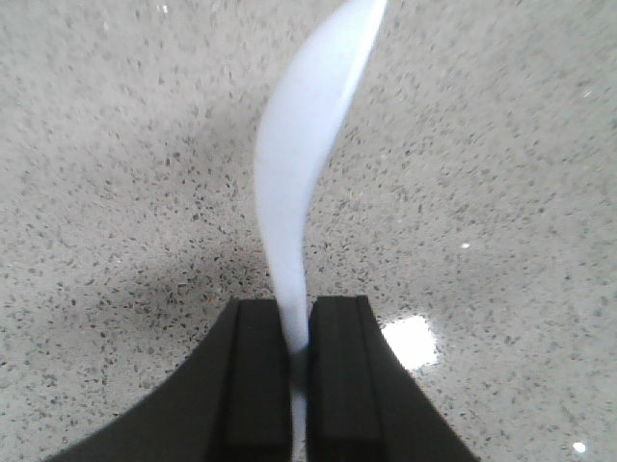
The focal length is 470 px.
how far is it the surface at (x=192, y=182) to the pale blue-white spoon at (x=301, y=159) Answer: 5.6 inches.
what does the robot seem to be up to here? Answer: handling a utensil
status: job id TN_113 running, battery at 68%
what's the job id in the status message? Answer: TN_113
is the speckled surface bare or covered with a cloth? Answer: the speckled surface is bare.
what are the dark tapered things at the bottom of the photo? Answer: the gripper's fingers
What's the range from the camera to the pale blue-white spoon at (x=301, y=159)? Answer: 4.0 inches.
